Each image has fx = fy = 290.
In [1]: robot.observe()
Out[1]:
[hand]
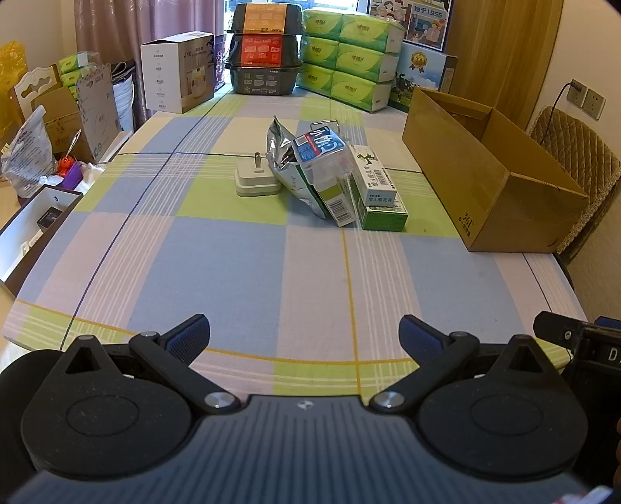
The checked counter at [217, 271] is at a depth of 299 mm.
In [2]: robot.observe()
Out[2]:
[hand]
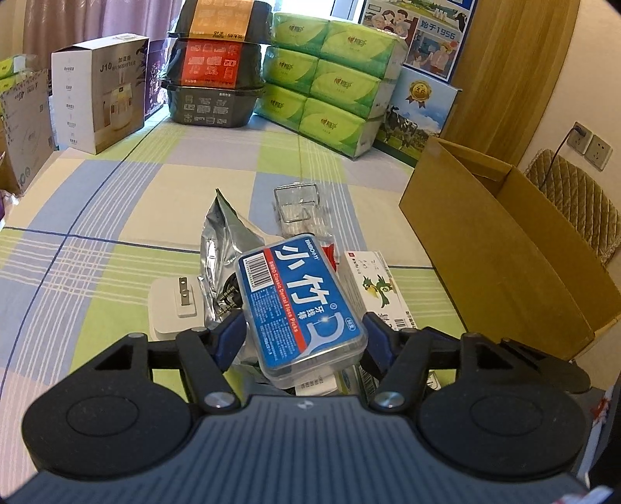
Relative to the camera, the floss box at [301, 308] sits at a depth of 143 mm.
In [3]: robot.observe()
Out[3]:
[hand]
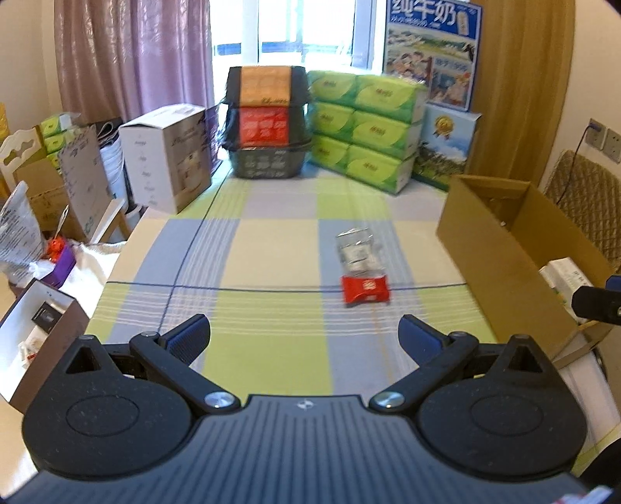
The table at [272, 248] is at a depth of 472 mm.
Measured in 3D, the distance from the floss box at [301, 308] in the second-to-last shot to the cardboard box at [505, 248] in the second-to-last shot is 224 mm.
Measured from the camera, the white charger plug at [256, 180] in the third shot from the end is 382 mm away.
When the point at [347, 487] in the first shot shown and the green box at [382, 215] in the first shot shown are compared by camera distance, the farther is the green box at [382, 215] in the first shot shown.
